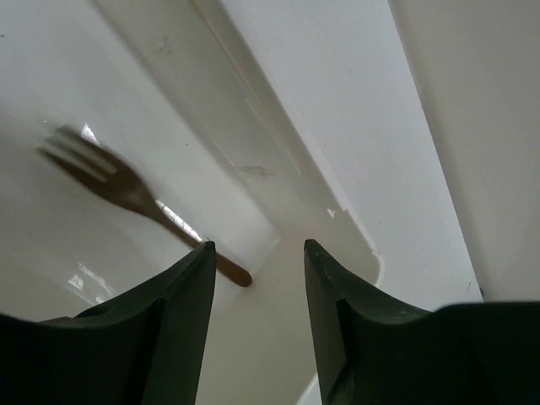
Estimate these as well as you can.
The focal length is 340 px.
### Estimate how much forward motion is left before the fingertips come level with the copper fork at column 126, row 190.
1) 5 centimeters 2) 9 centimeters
1) 5 centimeters

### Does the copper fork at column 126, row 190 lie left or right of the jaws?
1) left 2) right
1) left

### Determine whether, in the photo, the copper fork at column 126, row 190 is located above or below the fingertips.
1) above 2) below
1) above

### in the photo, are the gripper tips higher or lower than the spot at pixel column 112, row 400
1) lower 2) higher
2) higher

